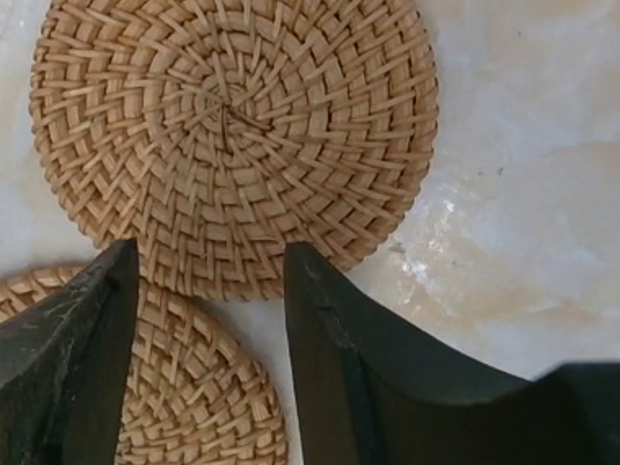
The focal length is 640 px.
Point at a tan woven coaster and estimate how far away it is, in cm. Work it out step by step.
Position in the image: (235, 75)
Opposite edges: (31, 94), (435, 107)
Size in the image = √((435 - 31)² + (107 - 94)²) = 404 px
Real size ≈ 9.8 cm
Depth = focal length · real size / size in the image = 640 · 9.8 / 404 = 15.5 cm
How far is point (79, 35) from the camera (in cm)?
15.7
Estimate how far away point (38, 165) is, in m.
0.167
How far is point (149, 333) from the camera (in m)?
0.167
